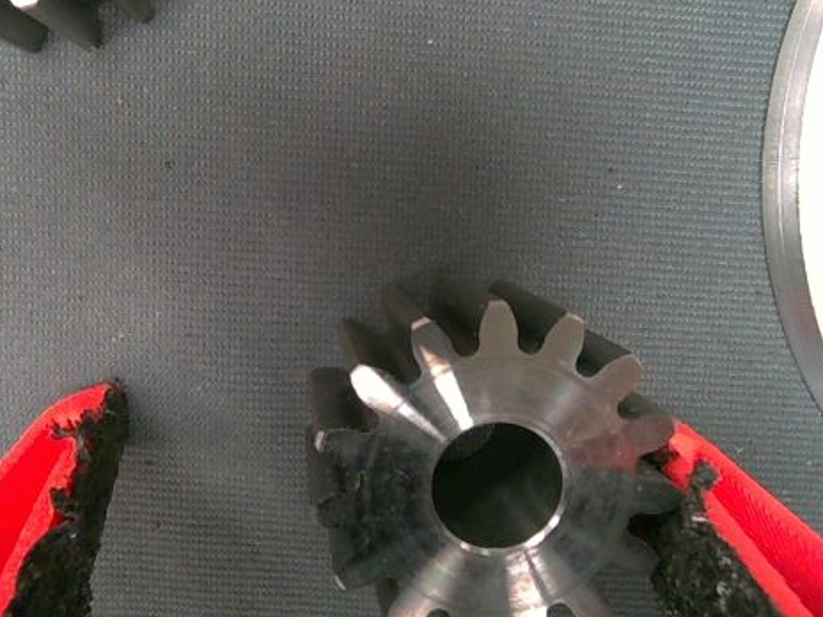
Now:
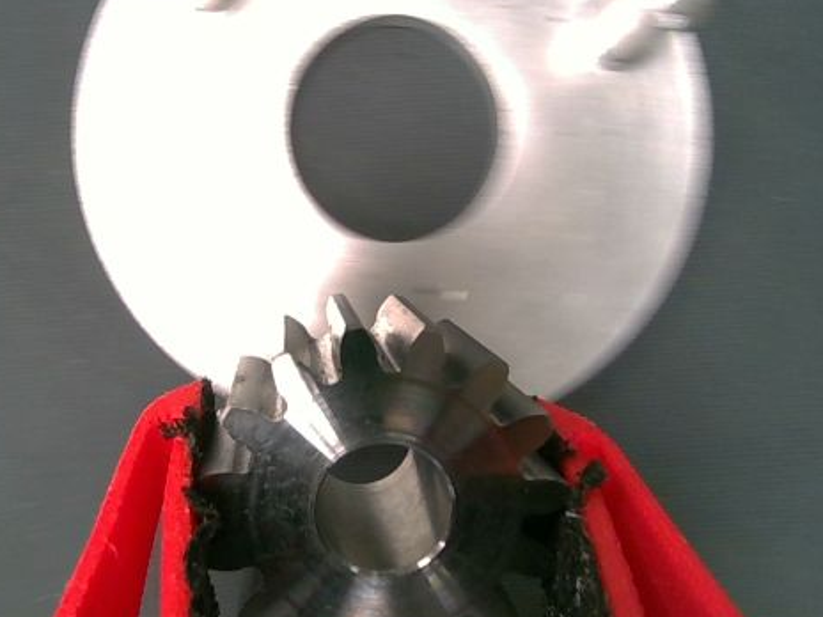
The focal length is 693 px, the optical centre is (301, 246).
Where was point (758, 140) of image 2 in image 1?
out of view
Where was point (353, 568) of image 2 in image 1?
moved
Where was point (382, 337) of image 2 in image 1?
on the gripper
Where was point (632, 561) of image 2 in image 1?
on the gripper
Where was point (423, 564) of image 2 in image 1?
moved
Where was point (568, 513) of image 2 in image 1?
on the gripper
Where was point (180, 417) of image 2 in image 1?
on the gripper
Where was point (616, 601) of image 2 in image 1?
on the gripper
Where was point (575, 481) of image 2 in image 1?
on the gripper
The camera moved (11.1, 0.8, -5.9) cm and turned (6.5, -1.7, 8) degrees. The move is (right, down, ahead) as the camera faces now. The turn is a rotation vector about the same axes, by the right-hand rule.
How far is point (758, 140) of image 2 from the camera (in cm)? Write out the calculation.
Match in image 1: out of view, so can't triangulate
Depth ≈ 15.5 cm
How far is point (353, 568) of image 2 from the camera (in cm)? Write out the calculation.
Match in image 1: it moved, so can't triangulate
Depth ≈ 7.4 cm
